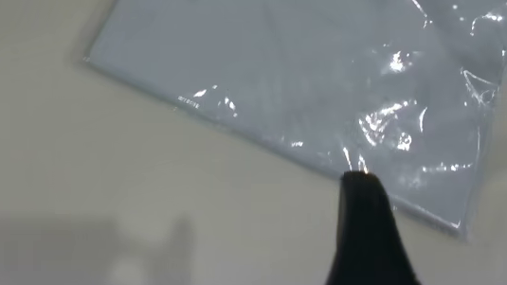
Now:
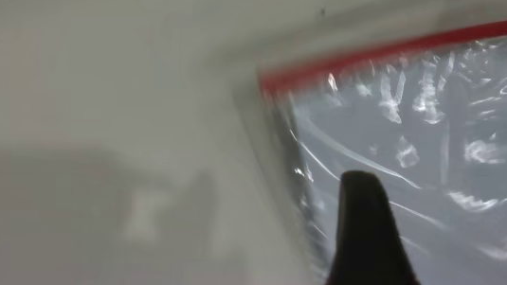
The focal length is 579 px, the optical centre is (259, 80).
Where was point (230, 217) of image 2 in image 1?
[209, 201]
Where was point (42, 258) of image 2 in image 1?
[54, 227]
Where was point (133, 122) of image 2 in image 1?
[130, 122]
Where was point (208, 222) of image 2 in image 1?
[190, 204]
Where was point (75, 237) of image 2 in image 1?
[81, 212]
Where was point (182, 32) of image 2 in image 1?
[172, 52]
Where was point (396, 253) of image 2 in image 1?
on the gripper
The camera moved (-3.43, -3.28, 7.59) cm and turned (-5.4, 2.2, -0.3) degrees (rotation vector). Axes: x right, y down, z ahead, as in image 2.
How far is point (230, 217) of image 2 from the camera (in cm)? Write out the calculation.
Match in image 1: (209, 201)
Lens distortion: small
Corrected for the turn = (209, 201) rotated by (5.4, -2.2, 0.3) degrees = (187, 145)
Disparity in y = 145 - 217 = -72 px
Pixels from centre = 145 - 80 = 65 px
Depth = (focal length · move down - pixels from centre · move ahead) / disparity = (579 · (-3.28) - 65 · 7.59) / (-72) = (-1899.12 - 493.35) / (-72) = -2392.47 / (-72) = 33.2 cm
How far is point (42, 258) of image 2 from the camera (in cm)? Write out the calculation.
Match in image 1: (54, 227)
Lens distortion: small
Corrected for the turn = (54, 227) rotated by (5.4, -2.2, 0.3) degrees = (32, 171)
Disparity in y = 171 - 258 = -87 px
Pixels from centre = 171 - 80 = 91 px
Depth = (focal length · move down - pixels from centre · move ahead) / disparity = (579 · (-3.28) - 91 · 7.59) / (-87) = (-1899.12 - 690.69) / (-87) = -2589.81 / (-87) = 29.8 cm
